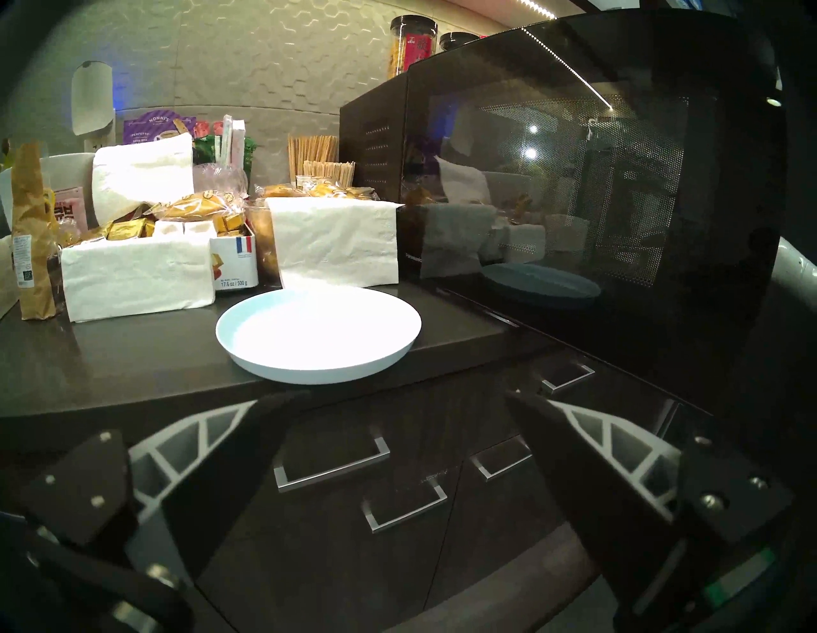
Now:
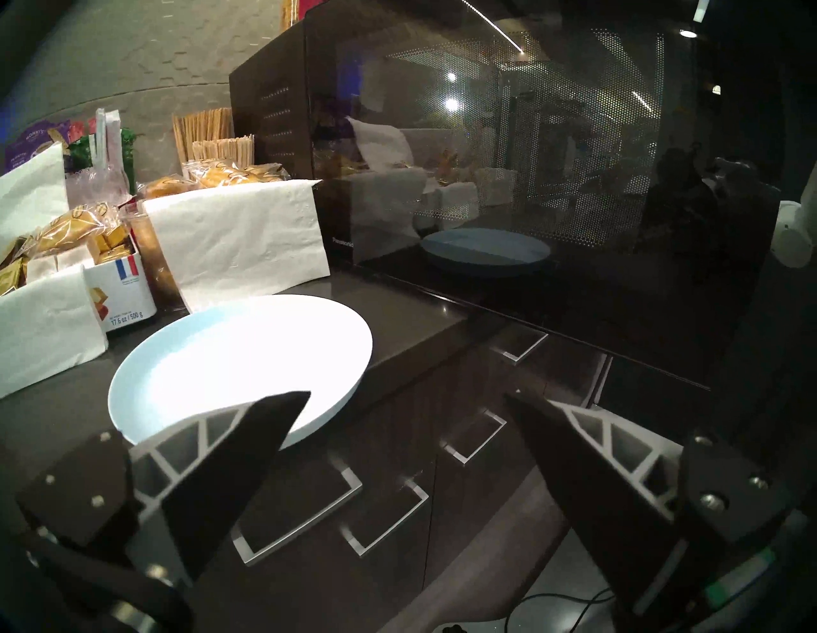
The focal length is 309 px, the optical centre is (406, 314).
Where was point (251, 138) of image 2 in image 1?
[352, 165]
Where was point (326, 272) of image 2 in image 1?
[395, 280]
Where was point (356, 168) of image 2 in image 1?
[435, 200]
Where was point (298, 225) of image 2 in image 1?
[380, 237]
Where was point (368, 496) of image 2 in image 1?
[393, 475]
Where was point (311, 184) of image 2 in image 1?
[395, 207]
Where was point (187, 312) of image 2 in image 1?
[281, 287]
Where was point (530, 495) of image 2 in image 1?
[553, 551]
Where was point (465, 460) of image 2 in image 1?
[488, 476]
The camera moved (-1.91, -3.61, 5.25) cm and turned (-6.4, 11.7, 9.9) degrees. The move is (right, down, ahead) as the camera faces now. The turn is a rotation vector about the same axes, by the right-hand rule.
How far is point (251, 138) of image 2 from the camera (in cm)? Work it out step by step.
In image 1: (352, 165)
Lens distortion: too large to triangulate
Depth ≈ 47.2 cm
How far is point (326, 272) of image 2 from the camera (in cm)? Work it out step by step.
In image 1: (395, 280)
Lens distortion: small
With the camera's turn undone = (395, 280) rotated by (6.4, -11.7, -9.9) degrees = (321, 251)
Shift in y = 251 − 272 = -21 px
Pixels from centre = 251 − 314 = -63 px
Depth = (focal length × move down − pixels from centre × move ahead) ÷ shift = (309 × (-3.61) − (-63) × 5.25) ÷ (-21) = (-1115.49 − (-330.75)) ÷ (-21) = -784.74 ÷ (-21) = 37.4 cm
